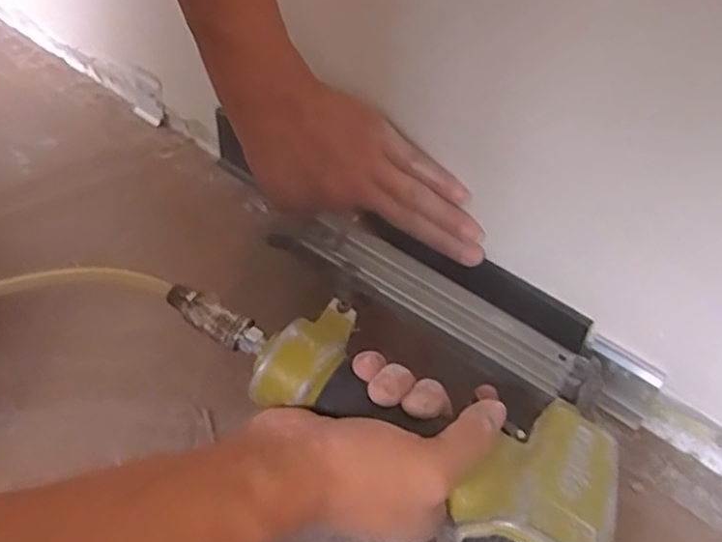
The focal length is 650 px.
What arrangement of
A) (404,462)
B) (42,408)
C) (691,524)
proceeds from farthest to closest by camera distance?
1. (42,408)
2. (691,524)
3. (404,462)

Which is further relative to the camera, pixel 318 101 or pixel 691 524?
pixel 318 101

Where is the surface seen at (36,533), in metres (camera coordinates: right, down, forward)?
(-0.114, 0.092, 0.231)

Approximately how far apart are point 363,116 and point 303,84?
4.7 cm

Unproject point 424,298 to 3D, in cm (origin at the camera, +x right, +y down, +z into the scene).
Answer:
(4.1, 1.7, 41.8)

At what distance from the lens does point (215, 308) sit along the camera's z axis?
14.36 inches

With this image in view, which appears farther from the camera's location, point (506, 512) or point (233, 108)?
point (233, 108)

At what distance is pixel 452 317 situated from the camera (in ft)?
1.355

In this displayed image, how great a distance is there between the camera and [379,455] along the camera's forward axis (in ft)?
0.998

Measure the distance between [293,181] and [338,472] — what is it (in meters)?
0.222

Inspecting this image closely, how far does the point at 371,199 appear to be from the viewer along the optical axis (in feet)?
1.507

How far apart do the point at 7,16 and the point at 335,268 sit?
0.744 meters

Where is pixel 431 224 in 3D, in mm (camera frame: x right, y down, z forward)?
(50, -33, 462)

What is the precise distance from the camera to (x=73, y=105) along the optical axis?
0.724m

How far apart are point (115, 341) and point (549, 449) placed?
0.301 m

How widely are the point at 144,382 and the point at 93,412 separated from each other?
0.036m

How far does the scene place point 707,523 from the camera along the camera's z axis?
1.255ft

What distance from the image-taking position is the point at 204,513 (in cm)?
26.8

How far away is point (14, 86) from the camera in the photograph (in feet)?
2.508

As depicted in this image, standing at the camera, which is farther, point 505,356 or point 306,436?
point 505,356

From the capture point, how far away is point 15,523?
0.760 ft

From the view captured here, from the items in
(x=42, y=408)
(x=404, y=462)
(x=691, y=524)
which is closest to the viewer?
(x=404, y=462)

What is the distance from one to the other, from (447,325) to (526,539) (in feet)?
0.477
